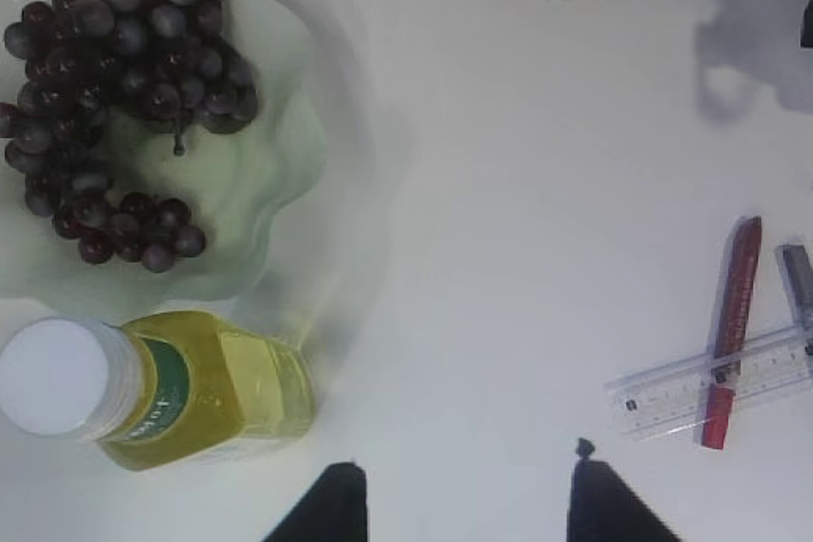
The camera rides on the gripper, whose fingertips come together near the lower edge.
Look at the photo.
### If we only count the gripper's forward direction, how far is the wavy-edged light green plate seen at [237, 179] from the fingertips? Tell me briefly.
0.365 m or so.

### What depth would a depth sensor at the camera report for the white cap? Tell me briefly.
Roughly 0.247 m.

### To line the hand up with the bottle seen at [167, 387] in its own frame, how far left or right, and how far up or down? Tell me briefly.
Move the gripper 0.108 m left and 0.053 m down.

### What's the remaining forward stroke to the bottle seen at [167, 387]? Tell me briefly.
Approx. 0.154 m.

